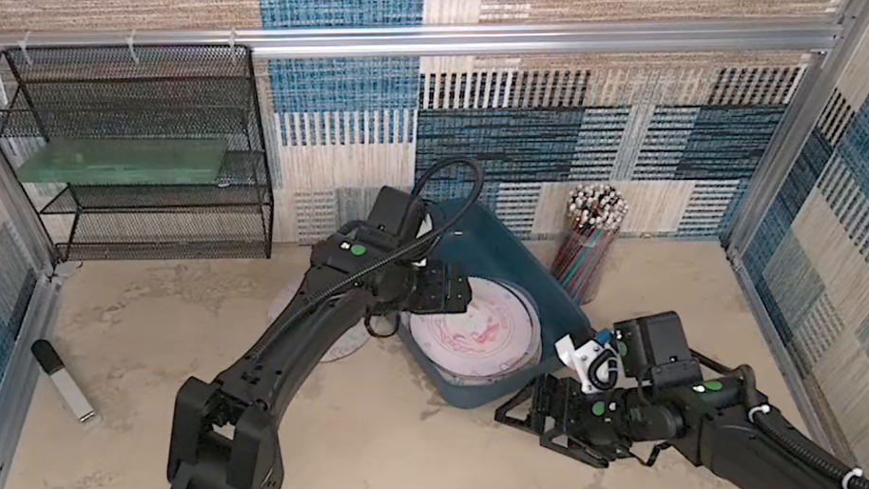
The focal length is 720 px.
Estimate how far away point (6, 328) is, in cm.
115.2
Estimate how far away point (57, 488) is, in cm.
96.1
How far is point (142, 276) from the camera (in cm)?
120.5
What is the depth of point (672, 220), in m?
1.249
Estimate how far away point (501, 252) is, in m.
1.170
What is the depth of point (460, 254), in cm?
124.5
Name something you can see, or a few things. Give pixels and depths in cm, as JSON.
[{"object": "cup of colored pencils", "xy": [596, 210], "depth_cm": 102.4}, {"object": "green board on shelf", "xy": [65, 162], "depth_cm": 99.7}, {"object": "black wire shelf rack", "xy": [105, 142], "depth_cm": 110.2}]
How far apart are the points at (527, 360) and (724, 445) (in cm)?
45.3
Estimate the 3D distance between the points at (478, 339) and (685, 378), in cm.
38.7
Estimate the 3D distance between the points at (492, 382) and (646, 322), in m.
0.354
